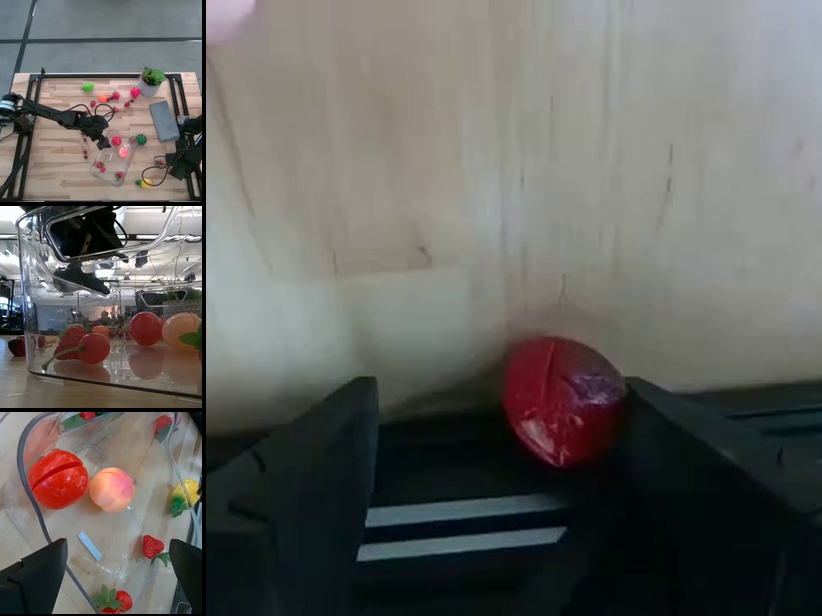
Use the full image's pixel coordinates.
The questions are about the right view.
Determine the physical width of the small red berry @ (564, 399).
21 millimetres
